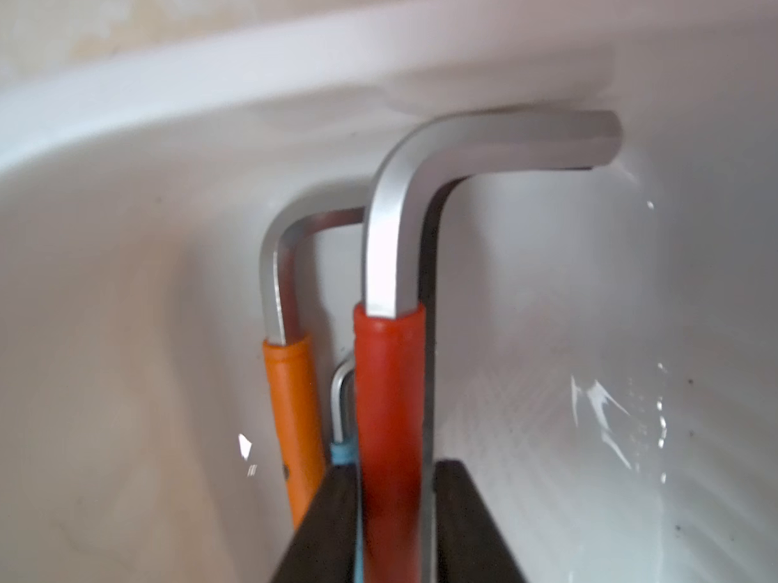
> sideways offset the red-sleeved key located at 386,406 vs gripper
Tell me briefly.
From here, 5 millimeters left.
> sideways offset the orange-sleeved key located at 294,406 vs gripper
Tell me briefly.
From here, 26 millimeters left.
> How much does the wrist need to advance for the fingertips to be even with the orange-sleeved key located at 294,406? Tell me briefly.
Around 10 millimeters forward.
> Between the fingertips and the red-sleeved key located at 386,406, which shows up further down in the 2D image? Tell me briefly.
The fingertips are further down in the 2D image.
